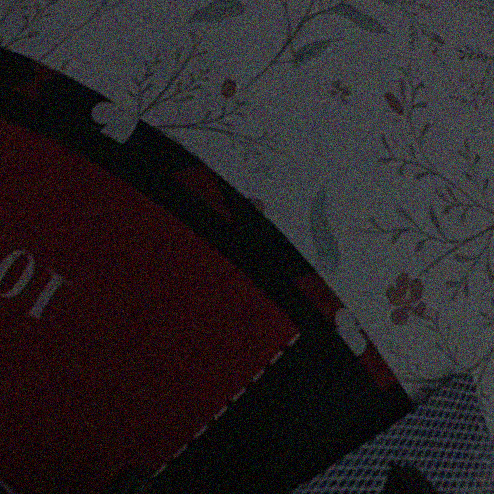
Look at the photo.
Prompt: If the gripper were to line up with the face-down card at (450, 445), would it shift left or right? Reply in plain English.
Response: Aligning the TCP with the face-down card at (450, 445) requires a shift to the right.

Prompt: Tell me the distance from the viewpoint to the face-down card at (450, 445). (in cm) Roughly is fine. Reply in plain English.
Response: The z-distance from the camera to the face-down card at (450, 445) is 14 cm.

